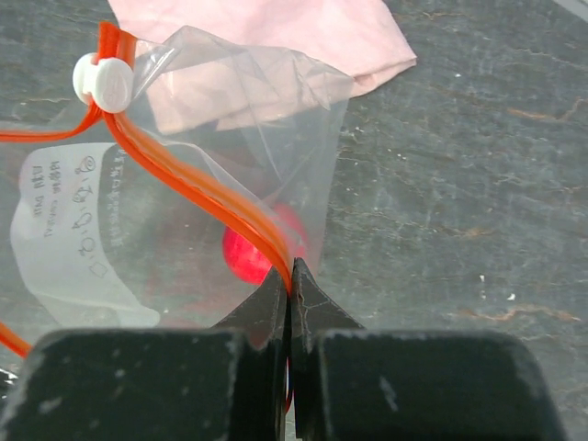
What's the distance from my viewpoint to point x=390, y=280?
approximately 42.8 cm
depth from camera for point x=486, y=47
approximately 45.7 cm
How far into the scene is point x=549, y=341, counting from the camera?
approximately 45.2 cm
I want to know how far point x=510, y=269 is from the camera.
approximately 44.9 cm
